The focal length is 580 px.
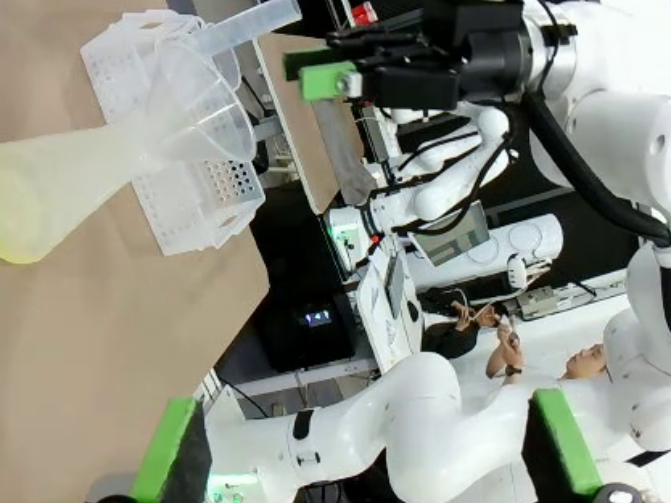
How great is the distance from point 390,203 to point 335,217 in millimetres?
190

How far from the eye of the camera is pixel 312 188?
74.23 inches

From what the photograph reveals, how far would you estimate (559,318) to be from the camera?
452.1 centimetres

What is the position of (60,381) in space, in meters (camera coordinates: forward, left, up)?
(0.454, 0.237, -0.111)

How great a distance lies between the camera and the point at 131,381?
21.65 inches

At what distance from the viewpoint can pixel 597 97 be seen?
1.463 ft

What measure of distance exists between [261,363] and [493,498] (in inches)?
58.22

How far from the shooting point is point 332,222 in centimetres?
194.6

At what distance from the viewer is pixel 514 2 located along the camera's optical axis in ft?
1.322

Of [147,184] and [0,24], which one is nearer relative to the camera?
[0,24]

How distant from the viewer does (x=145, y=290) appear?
621 mm

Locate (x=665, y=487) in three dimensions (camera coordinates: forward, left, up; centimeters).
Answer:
(252.9, -171.1, -125.1)

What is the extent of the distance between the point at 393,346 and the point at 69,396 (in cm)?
172.7

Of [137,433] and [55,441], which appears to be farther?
[137,433]

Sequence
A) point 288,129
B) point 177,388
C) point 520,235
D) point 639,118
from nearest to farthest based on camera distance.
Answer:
point 639,118 < point 177,388 < point 288,129 < point 520,235

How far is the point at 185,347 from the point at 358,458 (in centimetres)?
30.4

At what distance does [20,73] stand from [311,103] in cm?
169.2

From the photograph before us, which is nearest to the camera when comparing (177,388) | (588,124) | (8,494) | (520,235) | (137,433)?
(8,494)

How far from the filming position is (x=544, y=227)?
4.074 metres

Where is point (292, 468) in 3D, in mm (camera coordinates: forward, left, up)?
(804, 65, -314)

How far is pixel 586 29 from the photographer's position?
43.8 cm

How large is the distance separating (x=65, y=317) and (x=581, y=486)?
479 mm

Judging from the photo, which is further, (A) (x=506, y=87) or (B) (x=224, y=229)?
(B) (x=224, y=229)
